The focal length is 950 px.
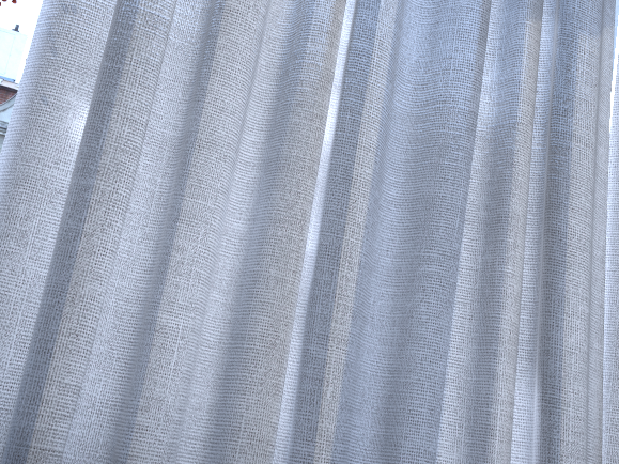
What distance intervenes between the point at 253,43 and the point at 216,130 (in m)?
0.14

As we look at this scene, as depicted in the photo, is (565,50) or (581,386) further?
(565,50)

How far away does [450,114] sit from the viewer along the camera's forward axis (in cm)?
135

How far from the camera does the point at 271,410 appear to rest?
119 centimetres

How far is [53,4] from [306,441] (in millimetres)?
649

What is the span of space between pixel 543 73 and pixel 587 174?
19 cm

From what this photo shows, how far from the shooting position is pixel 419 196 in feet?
4.39

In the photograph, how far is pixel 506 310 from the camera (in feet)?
4.24

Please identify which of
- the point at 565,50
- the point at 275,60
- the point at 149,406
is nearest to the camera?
the point at 149,406

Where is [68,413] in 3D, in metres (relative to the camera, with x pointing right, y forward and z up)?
(-0.28, 1.12, -0.21)

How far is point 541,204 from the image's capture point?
4.64 feet

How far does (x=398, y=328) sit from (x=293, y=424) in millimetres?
202

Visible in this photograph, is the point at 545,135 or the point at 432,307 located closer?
the point at 432,307

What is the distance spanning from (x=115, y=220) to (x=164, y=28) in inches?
10.5

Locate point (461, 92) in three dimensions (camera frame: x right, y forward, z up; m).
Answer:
(0.22, 1.36, 0.20)

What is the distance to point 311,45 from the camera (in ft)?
4.31

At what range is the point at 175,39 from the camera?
1303mm

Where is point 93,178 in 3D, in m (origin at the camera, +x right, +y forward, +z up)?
(-0.26, 1.18, 0.07)

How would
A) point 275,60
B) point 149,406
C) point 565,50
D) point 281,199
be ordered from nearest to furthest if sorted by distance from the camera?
point 149,406 < point 281,199 < point 275,60 < point 565,50

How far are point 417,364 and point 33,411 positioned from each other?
484 millimetres

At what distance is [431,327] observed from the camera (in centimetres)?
127

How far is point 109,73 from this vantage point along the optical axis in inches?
47.8

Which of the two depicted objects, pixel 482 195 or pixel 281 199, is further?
pixel 482 195
